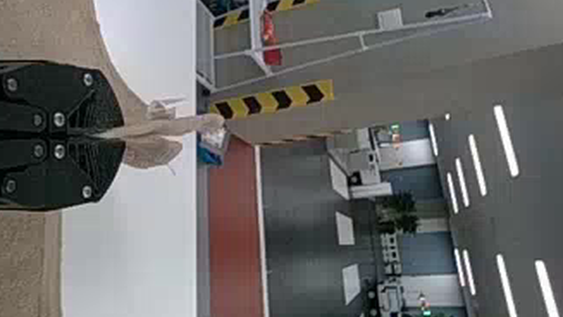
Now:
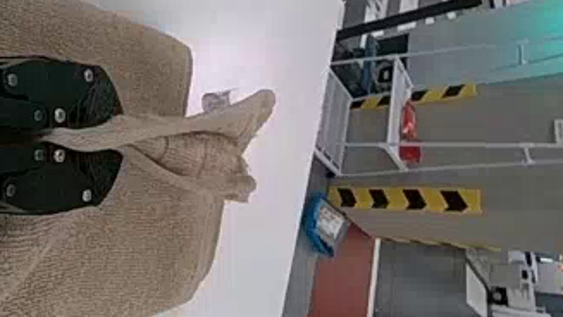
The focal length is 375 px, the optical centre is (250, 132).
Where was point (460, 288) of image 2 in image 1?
[327, 178]
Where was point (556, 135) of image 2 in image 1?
[380, 23]
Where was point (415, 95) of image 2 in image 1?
[270, 6]
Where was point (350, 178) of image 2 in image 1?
[224, 91]
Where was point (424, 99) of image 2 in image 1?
[278, 8]
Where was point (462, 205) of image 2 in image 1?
[320, 96]
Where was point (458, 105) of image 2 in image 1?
[306, 10]
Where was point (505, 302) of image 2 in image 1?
[359, 182]
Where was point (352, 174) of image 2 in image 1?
[225, 88]
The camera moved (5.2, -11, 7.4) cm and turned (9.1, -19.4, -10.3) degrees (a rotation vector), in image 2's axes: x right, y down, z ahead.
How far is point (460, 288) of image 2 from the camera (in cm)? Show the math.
Match in image 1: (327, 178)
Lens distortion: small
With the camera's turn undone = (327, 178) rotated by (-9.1, 19.4, 10.3) degrees = (463, 280)
Disparity in y = 280 − 288 = -8 px, too small to triangulate
Estimated depth ≈ 505.0 cm
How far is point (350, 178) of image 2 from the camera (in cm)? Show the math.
Match in image 1: (224, 91)
Lens distortion: small
With the camera's turn undone = (224, 91) rotated by (-9.1, 19.4, 10.3) degrees = (356, 158)
Disparity in y = 158 − 178 = -20 px
Pixels from centre = 158 − 132 = 26 px
Depth = (focal length × move down − pixels from centre × move ahead) ÷ disparity = (375 × (-11) − 26 × 7.4) ÷ (-20) = (-4125 − 192.4) ÷ (-20) = -4317.4 ÷ (-20) = 215.9 cm
